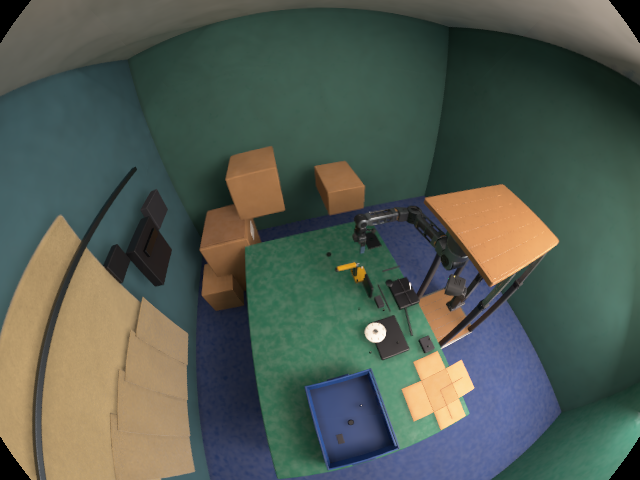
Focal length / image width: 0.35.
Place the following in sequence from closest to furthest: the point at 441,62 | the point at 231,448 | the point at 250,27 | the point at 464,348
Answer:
the point at 231,448 < the point at 250,27 < the point at 464,348 < the point at 441,62

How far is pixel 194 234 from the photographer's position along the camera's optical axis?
273.0cm

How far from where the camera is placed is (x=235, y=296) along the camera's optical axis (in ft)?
7.076

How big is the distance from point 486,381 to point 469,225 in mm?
1768

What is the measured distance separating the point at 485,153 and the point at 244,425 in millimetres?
3666

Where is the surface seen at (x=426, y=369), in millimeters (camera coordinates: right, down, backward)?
(636, 773, -1094)

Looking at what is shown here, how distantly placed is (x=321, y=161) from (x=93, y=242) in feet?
8.006

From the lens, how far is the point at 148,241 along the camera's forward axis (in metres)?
1.170

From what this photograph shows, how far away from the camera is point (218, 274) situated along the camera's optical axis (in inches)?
84.44

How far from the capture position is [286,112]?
2.096m

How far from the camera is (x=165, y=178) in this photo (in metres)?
2.096

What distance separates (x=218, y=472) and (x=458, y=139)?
173.73 inches

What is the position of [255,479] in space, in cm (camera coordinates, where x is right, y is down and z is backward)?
(-54.2, 201.2, -107.1)

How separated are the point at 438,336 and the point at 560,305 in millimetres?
1367

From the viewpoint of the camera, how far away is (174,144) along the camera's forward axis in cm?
195.7

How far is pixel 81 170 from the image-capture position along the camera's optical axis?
825 mm

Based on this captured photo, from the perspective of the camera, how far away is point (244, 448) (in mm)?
1284

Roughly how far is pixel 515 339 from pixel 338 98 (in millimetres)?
3307

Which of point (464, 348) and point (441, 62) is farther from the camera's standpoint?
point (441, 62)

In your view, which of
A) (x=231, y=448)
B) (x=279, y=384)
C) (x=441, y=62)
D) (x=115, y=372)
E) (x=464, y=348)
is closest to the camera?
(x=115, y=372)

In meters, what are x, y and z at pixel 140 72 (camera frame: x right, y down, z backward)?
(-1.763, -1.645, -1.274)

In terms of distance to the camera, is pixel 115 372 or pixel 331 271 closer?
pixel 115 372

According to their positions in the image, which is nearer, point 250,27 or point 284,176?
point 250,27
